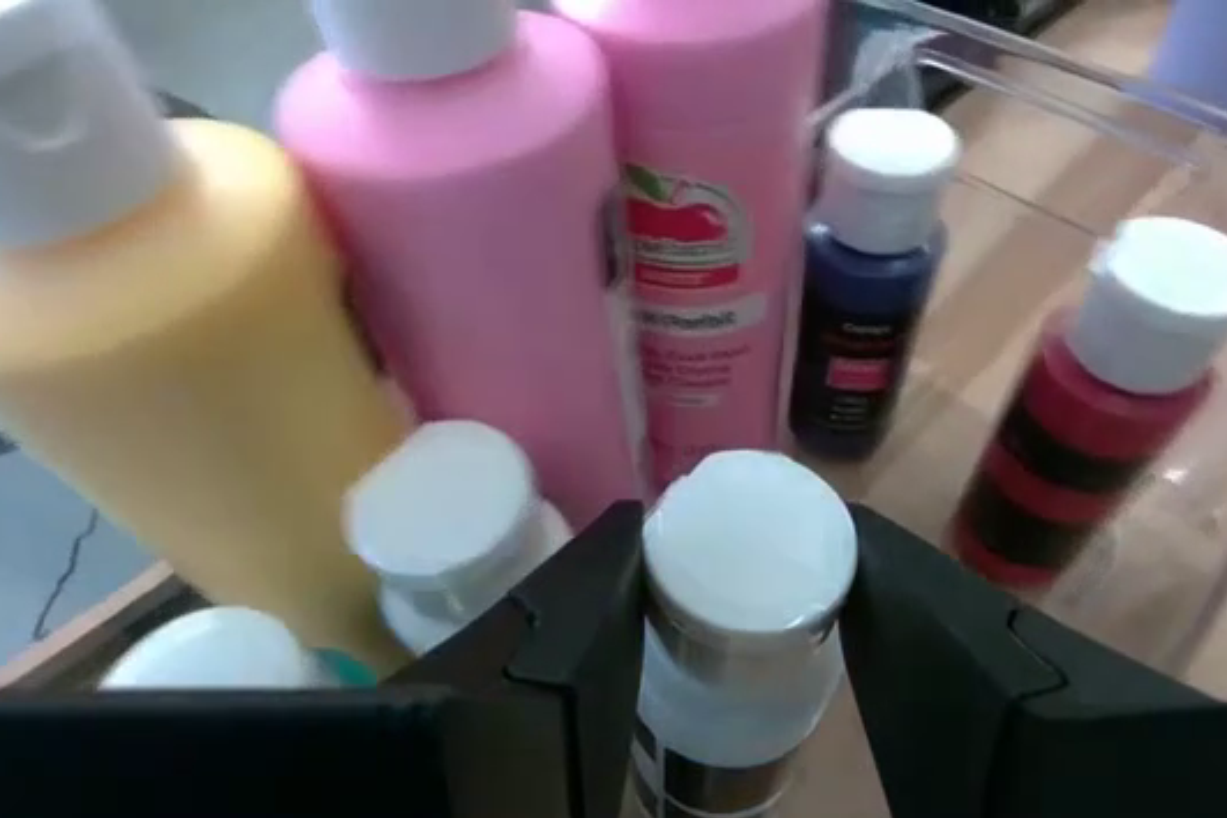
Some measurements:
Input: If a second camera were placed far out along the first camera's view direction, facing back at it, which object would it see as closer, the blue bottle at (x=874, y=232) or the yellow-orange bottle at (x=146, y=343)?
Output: the blue bottle
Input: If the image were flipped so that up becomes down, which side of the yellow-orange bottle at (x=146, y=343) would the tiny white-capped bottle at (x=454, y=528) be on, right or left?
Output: right
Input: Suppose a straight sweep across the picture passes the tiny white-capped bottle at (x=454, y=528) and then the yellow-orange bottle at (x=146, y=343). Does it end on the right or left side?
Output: left
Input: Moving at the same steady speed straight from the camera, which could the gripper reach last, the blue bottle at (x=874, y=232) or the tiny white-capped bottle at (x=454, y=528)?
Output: the blue bottle
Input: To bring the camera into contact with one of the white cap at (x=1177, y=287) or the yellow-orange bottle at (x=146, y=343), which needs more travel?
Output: the white cap
